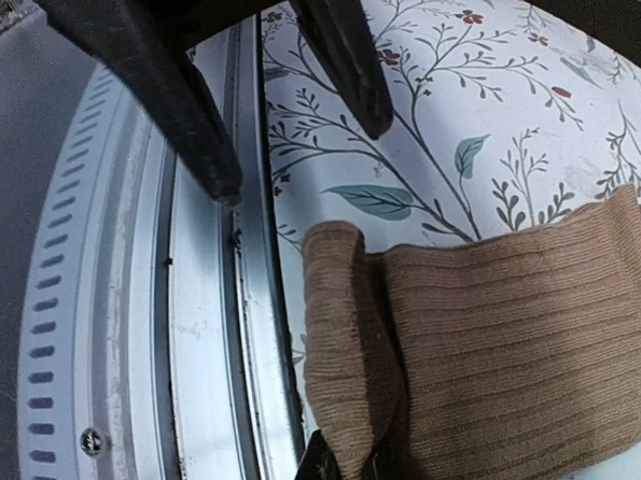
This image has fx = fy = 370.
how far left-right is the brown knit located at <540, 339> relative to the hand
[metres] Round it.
right 0.06m
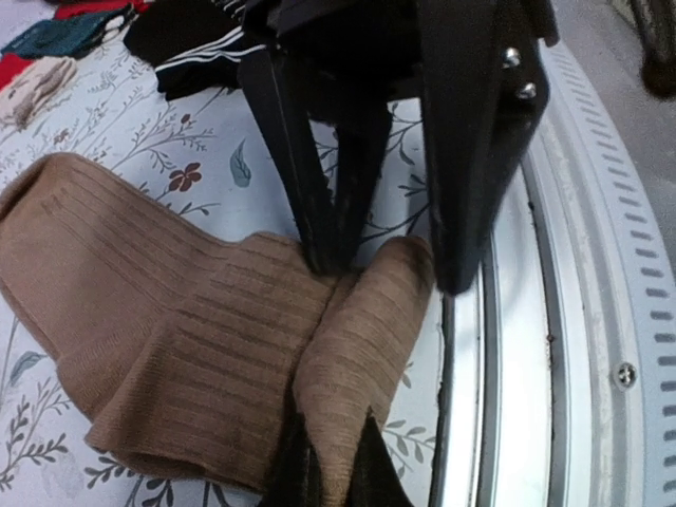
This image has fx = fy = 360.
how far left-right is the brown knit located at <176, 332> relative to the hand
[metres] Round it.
left 0.05m
